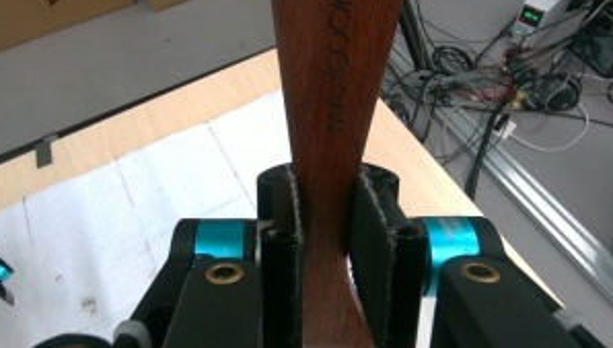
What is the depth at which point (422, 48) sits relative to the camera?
1397 mm

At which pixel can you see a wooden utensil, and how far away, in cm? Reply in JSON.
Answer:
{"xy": [336, 62], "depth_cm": 7.8}

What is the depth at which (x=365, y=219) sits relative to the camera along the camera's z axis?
0.091 m

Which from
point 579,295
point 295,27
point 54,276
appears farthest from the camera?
point 579,295

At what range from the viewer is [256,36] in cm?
165.5

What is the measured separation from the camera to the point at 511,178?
1.233 m

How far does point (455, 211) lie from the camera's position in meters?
0.510

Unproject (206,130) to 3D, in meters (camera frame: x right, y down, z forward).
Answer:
(-0.131, -0.056, 0.579)

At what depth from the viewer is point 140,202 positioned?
0.522 meters

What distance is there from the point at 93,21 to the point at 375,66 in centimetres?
199.8

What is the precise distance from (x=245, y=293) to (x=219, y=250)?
0.022 metres

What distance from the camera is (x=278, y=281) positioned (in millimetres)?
78

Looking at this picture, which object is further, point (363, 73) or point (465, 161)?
point (465, 161)

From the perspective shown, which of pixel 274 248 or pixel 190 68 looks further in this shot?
pixel 190 68

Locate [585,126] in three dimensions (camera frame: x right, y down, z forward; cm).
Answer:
(78.8, -13.3, 131.9)

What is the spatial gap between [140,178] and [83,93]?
1.196 meters

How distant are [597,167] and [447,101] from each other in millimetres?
430

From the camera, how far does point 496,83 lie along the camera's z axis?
141.5cm
